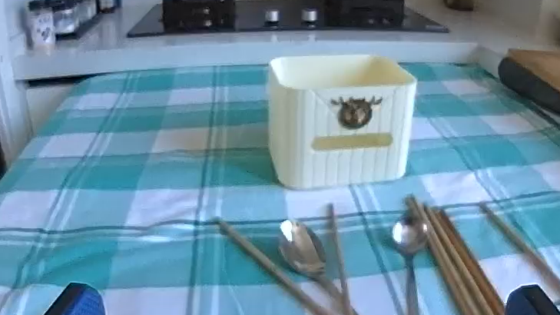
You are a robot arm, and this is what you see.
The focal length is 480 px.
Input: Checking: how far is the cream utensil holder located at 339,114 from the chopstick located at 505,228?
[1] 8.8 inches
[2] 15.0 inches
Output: [1]
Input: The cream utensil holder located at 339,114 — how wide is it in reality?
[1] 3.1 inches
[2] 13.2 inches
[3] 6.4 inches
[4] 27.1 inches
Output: [3]
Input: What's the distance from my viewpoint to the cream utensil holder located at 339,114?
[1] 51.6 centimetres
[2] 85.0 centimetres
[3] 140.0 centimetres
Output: [1]
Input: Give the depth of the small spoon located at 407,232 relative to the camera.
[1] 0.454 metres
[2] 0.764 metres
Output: [1]
